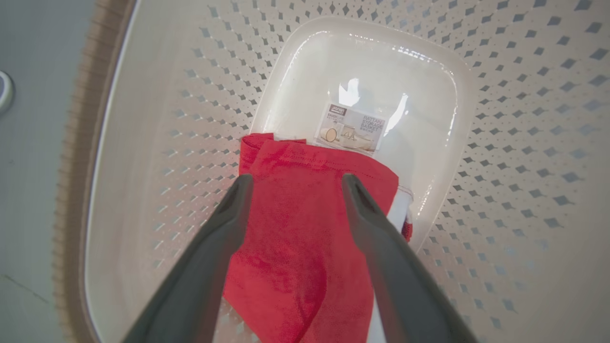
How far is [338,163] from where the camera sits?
0.180 meters

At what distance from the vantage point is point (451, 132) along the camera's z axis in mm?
195

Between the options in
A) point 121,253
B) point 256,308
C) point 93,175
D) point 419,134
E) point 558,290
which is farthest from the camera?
point 419,134

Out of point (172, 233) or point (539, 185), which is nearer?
point (539, 185)

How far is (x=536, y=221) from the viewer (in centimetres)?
11.3

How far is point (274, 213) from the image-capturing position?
174 mm

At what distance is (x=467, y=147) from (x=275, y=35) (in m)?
0.185

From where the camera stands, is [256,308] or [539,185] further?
[256,308]

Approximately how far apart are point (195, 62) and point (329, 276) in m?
0.171

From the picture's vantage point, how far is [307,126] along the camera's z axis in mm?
233

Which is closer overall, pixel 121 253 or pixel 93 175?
pixel 93 175

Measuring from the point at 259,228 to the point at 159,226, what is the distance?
0.240ft

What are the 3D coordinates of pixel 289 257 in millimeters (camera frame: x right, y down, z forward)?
(-11, 66, 163)

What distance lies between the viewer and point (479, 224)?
14.8 centimetres

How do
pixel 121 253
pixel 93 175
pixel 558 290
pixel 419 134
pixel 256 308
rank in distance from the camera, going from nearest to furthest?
pixel 558 290 → pixel 93 175 → pixel 121 253 → pixel 256 308 → pixel 419 134

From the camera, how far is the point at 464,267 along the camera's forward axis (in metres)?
0.147

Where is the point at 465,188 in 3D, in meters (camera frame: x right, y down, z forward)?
(0.119, 0.019, 0.170)

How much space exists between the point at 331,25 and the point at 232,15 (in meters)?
0.089

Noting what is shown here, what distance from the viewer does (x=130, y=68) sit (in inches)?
4.56

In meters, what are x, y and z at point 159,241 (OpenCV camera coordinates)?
(-0.106, 0.057, 0.167)

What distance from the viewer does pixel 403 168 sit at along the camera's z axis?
21.1 cm

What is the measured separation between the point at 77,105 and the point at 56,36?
30.2 centimetres

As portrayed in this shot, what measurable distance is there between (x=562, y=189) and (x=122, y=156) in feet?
0.746
